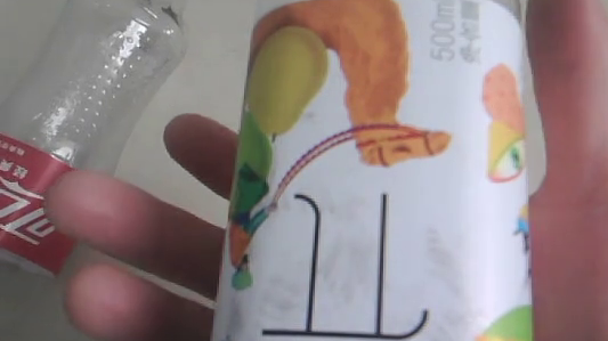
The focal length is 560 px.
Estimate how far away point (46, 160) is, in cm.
25.2
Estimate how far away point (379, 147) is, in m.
0.092
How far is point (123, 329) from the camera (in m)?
0.128
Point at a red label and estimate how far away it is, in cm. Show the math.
Pixel: (29, 170)
Opposite edges: (37, 148), (37, 265)
Span in the image = 265 − 148 = 117 px
True span ≈ 5.1 cm
Depth = focal length × true span / span in the image = 560 × 5.1 / 117 = 24.4 cm
